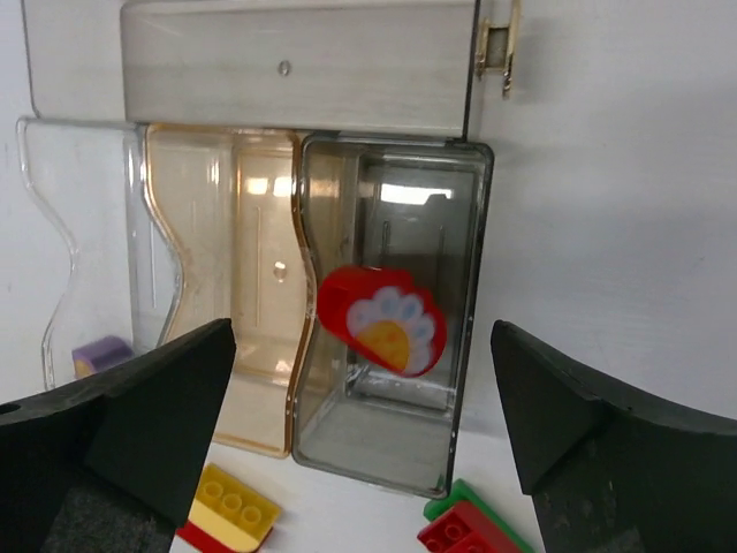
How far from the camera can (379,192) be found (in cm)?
25.0

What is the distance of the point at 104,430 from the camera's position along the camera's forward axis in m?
0.081

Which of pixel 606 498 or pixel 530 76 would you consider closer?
pixel 606 498

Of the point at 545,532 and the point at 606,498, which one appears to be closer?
the point at 606,498

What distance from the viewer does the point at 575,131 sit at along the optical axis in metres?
0.219

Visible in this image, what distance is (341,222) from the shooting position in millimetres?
243

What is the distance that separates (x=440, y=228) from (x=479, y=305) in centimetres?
4.8

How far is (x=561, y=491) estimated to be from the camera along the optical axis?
0.092 meters

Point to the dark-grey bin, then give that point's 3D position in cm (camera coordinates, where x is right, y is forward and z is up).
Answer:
(472,287), at (5.0, 24.1, -0.8)

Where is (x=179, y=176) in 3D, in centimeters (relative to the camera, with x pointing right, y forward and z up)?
(-12.6, 28.3, 6.1)

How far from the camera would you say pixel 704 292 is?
21.8cm

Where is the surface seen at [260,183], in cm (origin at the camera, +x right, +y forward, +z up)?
(-7.0, 26.9, 5.3)

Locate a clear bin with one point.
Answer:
(69,230)

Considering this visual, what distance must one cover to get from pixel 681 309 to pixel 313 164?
7.56 inches

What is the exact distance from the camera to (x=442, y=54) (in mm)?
228

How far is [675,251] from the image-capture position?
217 mm

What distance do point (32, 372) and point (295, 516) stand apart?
24.1 cm

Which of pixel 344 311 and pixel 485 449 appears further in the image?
pixel 485 449

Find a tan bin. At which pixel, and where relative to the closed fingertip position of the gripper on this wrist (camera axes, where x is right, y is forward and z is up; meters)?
[248,230], offset (-0.074, 0.127, 0.045)

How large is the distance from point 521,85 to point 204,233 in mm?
203
